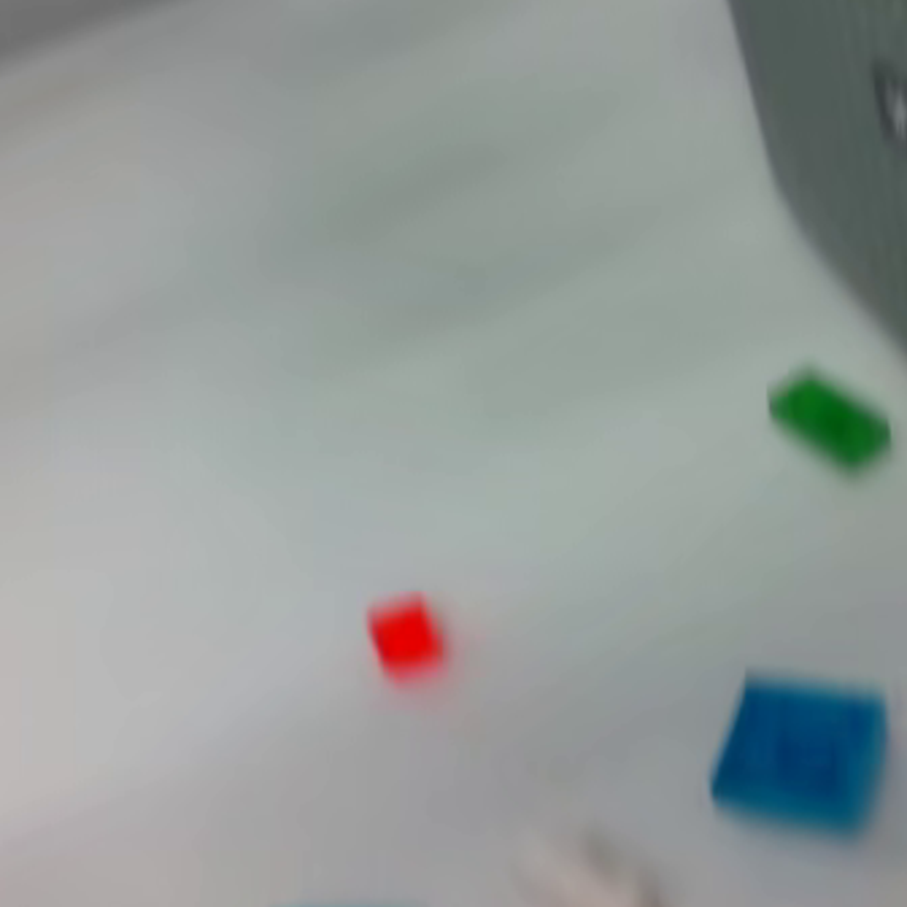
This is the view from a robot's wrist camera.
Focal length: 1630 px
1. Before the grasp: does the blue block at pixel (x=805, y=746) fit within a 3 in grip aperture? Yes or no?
yes
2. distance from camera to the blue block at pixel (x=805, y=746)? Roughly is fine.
14 in
